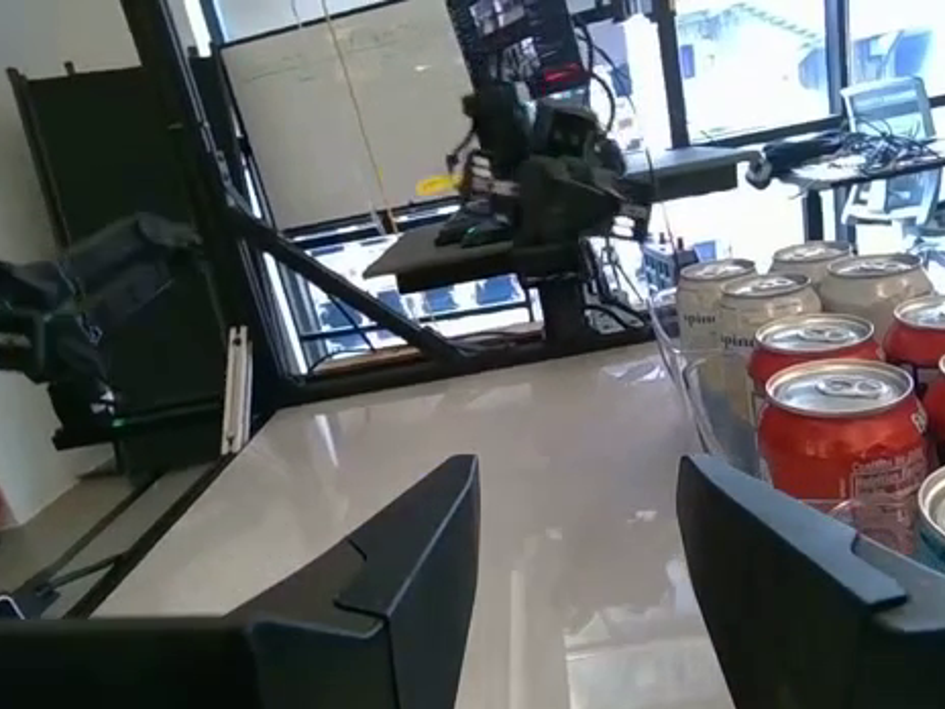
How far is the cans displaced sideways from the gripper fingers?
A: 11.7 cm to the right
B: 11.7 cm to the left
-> A
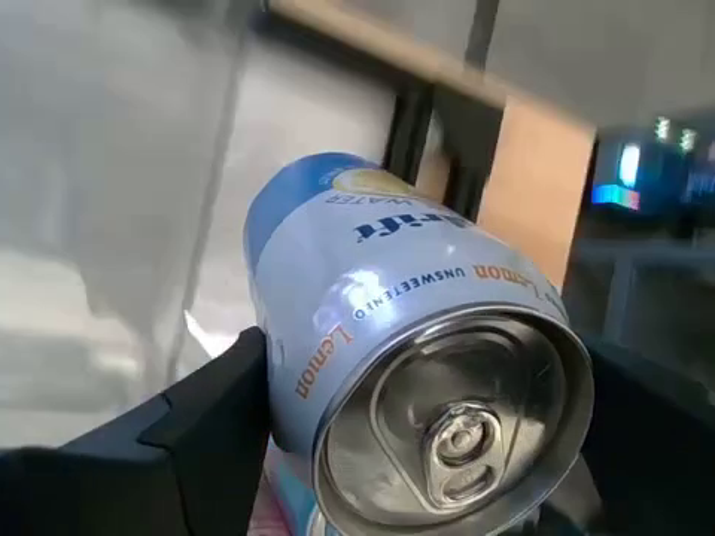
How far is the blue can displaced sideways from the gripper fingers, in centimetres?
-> 0.5 cm to the left
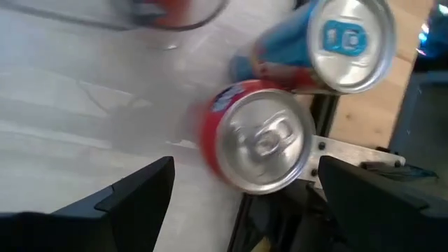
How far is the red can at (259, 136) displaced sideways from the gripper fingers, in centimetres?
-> 0.7 cm to the right
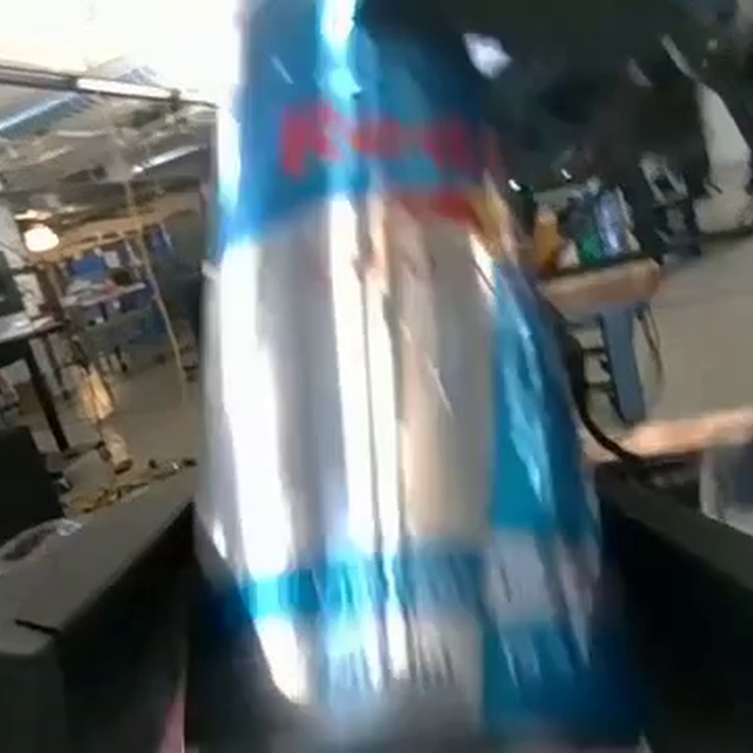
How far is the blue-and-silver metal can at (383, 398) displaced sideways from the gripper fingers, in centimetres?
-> 0.5 cm to the left
